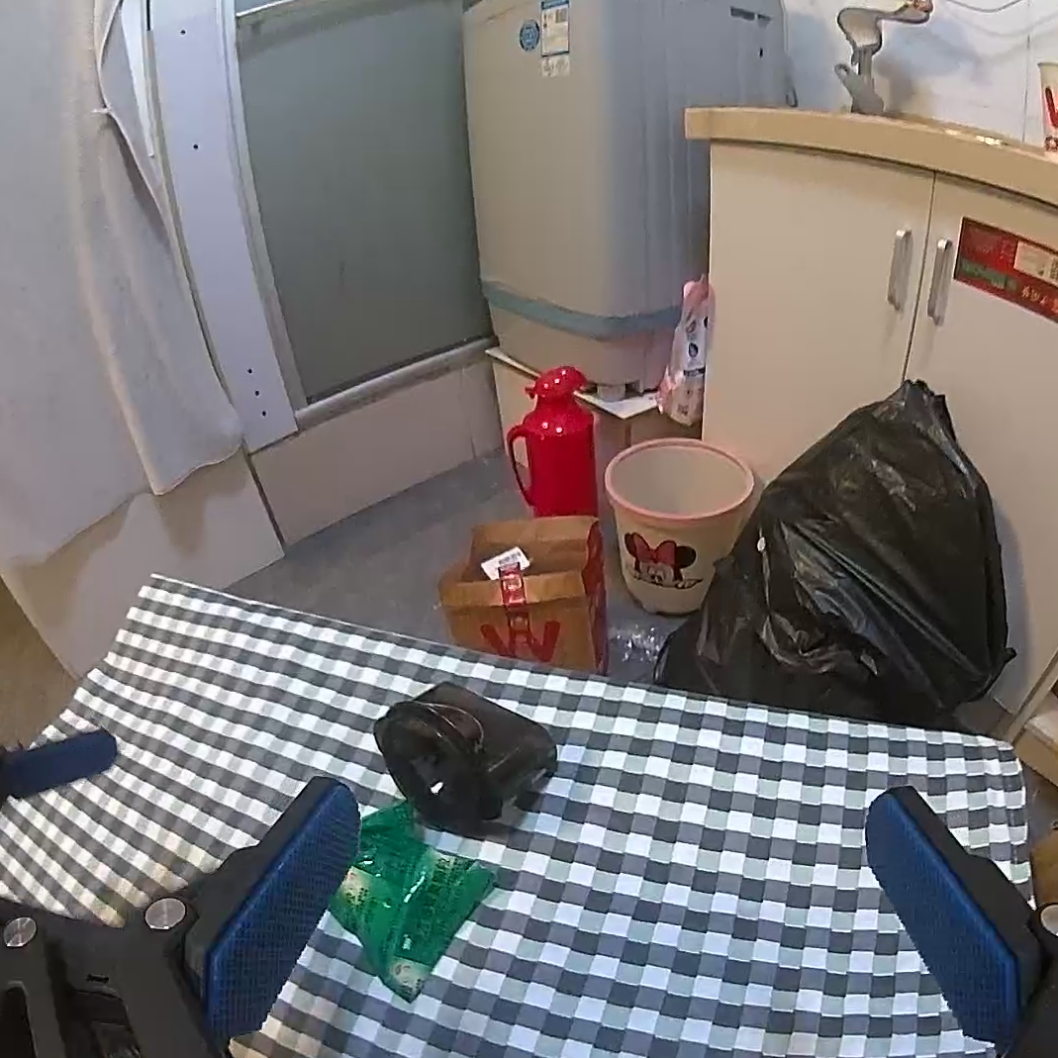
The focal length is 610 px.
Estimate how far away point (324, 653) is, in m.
0.325
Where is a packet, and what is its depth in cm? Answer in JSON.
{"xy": [409, 901], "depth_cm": 21.0}
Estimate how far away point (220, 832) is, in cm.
24.2
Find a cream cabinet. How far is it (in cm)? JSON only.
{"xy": [963, 341], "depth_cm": 57.5}
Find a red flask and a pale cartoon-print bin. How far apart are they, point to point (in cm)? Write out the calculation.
Red flask: pixel (557, 445), depth: about 97.6 cm
Pale cartoon-print bin: pixel (681, 529), depth: about 89.7 cm
Difference in the image plane: about 24.4 cm
Depth difference = 97.6 - 89.7 = 7.9 cm
Total distance = sqrt(difference in the image plane^2 + depth difference^2) = sqrt(24.4^2 + 7.9^2) = 25.6 cm
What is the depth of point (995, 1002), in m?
0.057
